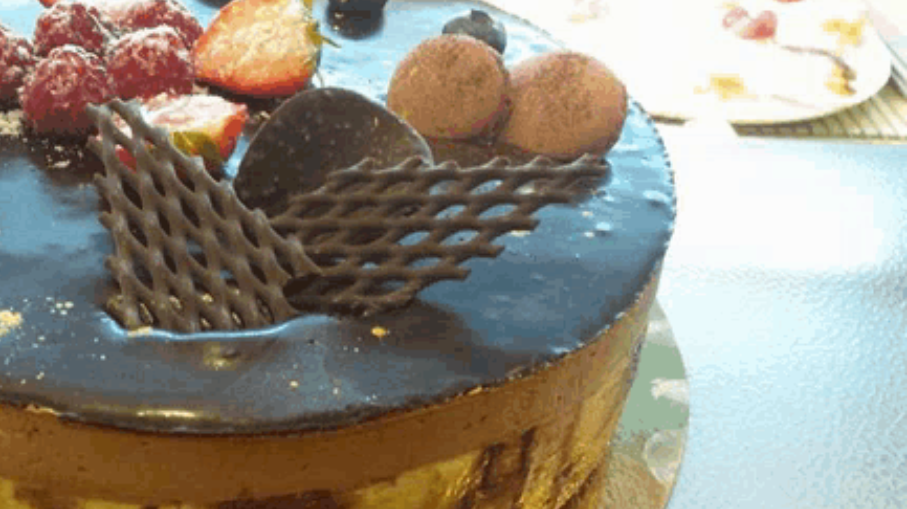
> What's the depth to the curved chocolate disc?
From the viewpoint of this photo, the curved chocolate disc is 19 inches away.
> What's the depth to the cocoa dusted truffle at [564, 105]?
From the viewpoint of this photo, the cocoa dusted truffle at [564, 105] is 21 inches away.
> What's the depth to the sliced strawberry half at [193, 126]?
From the viewpoint of this photo, the sliced strawberry half at [193, 126] is 20 inches away.
